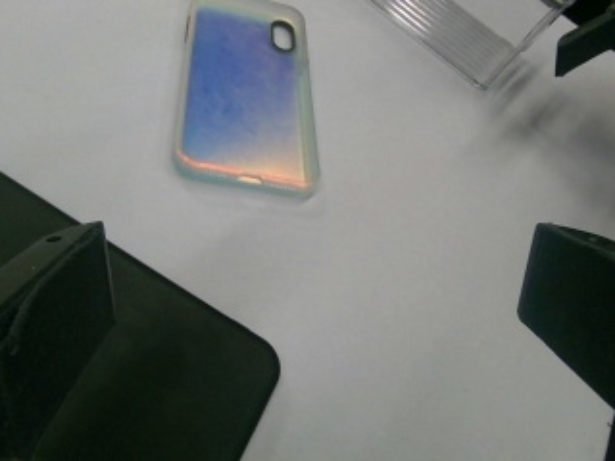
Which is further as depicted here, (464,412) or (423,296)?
(423,296)

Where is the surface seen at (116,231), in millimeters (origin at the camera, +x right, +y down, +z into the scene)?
(-80, 0, 169)

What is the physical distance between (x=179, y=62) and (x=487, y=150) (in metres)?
0.208

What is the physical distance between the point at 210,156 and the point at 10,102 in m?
0.094

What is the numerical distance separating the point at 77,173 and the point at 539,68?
0.385 metres

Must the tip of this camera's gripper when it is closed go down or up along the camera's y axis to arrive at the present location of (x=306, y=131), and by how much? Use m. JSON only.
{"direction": "up", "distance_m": 0.059}

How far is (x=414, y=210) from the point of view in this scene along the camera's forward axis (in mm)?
241

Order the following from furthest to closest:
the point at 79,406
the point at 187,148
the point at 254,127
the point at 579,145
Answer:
the point at 579,145 > the point at 254,127 > the point at 187,148 > the point at 79,406

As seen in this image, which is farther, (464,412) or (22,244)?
(464,412)

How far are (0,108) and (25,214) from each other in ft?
0.212

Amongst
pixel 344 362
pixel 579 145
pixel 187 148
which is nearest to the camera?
pixel 344 362

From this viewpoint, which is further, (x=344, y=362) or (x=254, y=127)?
(x=254, y=127)

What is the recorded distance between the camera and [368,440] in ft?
0.548

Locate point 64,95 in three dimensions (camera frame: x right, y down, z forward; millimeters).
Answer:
(-118, -66, 192)

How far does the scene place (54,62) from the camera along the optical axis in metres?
0.199

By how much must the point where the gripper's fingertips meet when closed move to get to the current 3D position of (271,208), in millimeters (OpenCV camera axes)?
(-18, -13, 93)

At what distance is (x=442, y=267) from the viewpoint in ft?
0.745

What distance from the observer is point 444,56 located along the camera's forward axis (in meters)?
0.334

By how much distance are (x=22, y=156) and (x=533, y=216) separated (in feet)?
0.945

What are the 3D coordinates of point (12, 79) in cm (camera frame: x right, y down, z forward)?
(-14.0, -7.2, 18.5)

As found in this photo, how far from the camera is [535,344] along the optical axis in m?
0.225

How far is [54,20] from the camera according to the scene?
0.212 m

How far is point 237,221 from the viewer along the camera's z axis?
19.4 centimetres

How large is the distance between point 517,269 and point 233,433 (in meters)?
0.186

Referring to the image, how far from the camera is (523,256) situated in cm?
25.5

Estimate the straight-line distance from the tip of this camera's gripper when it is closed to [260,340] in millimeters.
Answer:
67

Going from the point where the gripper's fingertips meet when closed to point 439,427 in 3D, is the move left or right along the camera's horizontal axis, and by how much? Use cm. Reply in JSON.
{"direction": "right", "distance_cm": 5.5}
